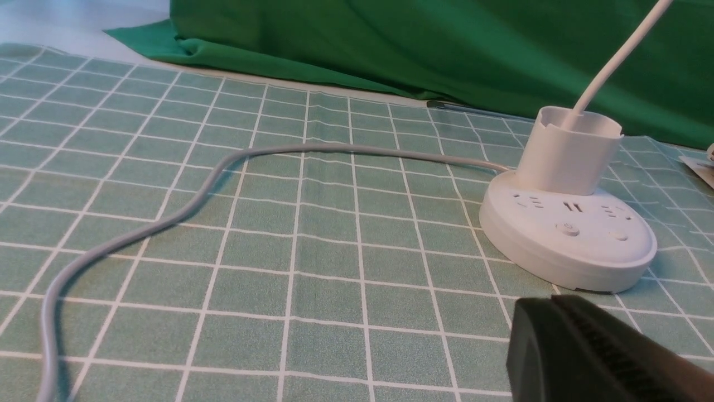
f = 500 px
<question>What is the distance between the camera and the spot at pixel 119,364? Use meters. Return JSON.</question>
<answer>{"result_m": 0.262}</answer>
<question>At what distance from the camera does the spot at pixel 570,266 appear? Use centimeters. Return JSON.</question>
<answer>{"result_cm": 36.5}</answer>
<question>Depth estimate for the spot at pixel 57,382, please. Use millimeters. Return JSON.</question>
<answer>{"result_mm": 247}</answer>
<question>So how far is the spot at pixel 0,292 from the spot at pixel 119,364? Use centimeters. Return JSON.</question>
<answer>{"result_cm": 9.1}</answer>
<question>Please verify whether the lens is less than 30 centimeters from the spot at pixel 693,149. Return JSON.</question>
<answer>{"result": false}</answer>
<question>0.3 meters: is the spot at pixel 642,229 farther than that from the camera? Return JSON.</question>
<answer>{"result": true}</answer>
